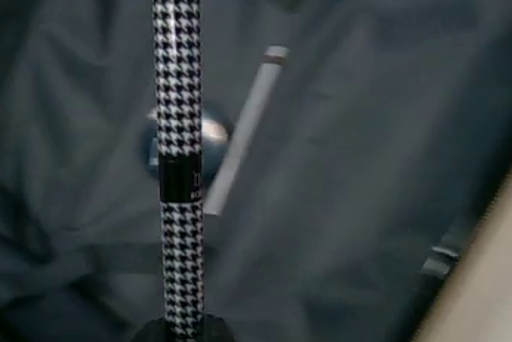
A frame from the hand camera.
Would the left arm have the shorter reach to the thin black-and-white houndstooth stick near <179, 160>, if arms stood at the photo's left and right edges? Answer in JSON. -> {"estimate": "yes"}
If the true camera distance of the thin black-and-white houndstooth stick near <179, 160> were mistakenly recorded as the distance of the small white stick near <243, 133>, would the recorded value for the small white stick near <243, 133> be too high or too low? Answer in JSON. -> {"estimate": "too low"}
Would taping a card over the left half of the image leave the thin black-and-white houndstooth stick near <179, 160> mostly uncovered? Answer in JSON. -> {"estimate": "no"}
